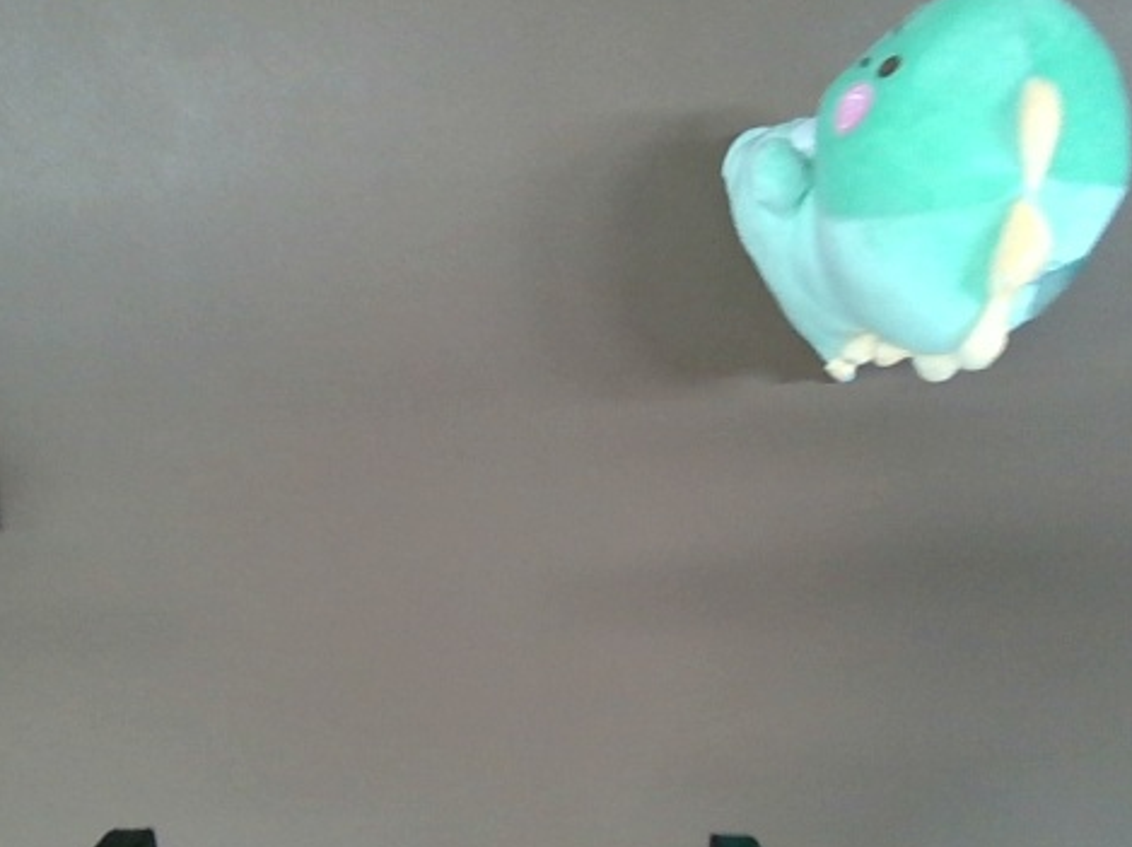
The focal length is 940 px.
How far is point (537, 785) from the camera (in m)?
0.584
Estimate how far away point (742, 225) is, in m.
0.439
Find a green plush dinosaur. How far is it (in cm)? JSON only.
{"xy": [918, 218], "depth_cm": 31.9}
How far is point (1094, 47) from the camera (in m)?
0.308
